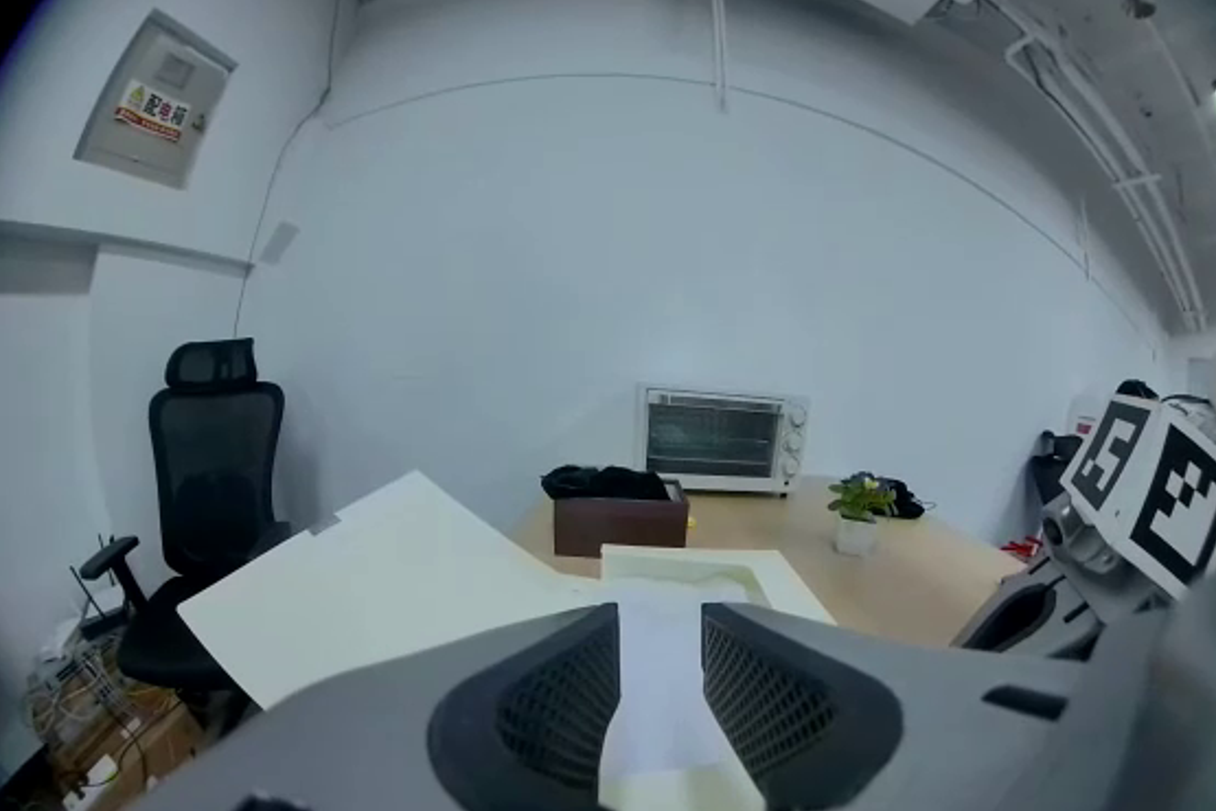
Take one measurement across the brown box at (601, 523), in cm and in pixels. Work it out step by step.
True span ≈ 19.6 cm
Edge pixels: (554, 530), (687, 513)
Span in the image = √((687 - 554)² + (530 - 513)²) = 134 px
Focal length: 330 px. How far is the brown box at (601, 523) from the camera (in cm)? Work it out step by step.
Depth = focal length × true span / span in the image = 330 × 19.6 / 134 = 48.3 cm
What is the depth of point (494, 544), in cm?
38.0
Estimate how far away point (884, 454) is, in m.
1.096
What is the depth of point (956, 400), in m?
1.086
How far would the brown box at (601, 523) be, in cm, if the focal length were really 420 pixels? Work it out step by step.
Depth = focal length × true span / span in the image = 420 × 19.6 / 134 = 61.4 cm
